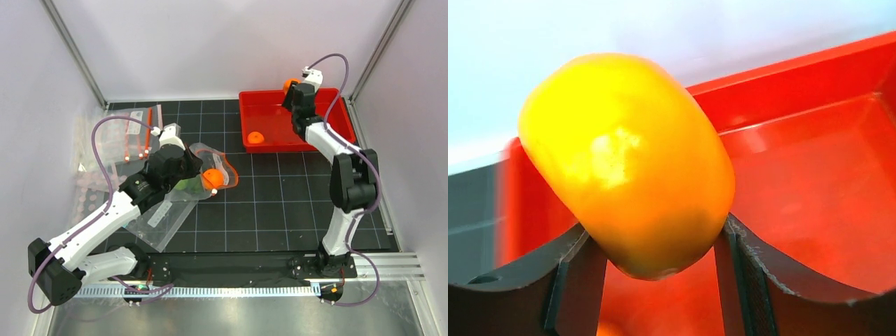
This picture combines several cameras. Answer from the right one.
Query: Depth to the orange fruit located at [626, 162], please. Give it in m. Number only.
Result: 0.094
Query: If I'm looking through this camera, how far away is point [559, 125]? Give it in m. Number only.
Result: 0.095
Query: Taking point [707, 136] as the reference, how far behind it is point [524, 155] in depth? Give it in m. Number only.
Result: 0.255
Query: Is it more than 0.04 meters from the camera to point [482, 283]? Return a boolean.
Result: true
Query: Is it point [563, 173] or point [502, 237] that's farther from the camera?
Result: point [502, 237]
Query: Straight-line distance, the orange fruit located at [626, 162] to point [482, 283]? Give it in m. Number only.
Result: 0.044
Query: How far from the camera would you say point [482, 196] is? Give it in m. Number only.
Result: 0.428
